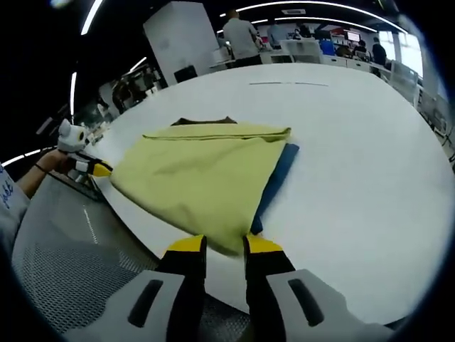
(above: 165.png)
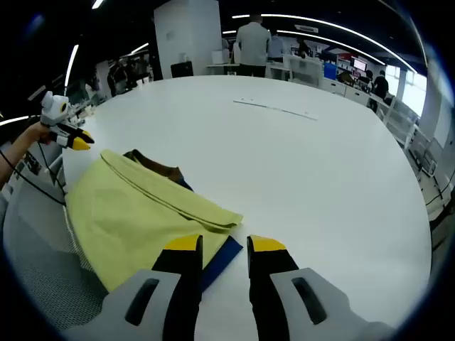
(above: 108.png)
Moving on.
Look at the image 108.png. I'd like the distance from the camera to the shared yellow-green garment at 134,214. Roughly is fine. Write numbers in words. One hundred seventy-seven millimetres.
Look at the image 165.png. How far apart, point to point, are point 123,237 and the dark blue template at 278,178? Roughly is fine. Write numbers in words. Two hundred twenty-seven millimetres.
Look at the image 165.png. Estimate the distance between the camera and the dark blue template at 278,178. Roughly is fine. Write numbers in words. One hundred fifty-nine millimetres.
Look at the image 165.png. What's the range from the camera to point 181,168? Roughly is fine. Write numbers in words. Two hundred nineteen millimetres.
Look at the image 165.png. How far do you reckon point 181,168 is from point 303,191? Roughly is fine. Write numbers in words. One hundred sixty-eight millimetres.
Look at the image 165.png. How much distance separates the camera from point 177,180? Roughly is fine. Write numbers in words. Two hundred one millimetres.
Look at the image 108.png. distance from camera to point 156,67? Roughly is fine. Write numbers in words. Two thousand six hundred seventy-three millimetres.
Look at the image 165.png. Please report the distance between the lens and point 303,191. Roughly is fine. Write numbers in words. One hundred forty-four millimetres.
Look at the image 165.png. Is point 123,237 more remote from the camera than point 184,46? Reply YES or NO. NO.
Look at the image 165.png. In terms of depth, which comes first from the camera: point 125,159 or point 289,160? Point 289,160.
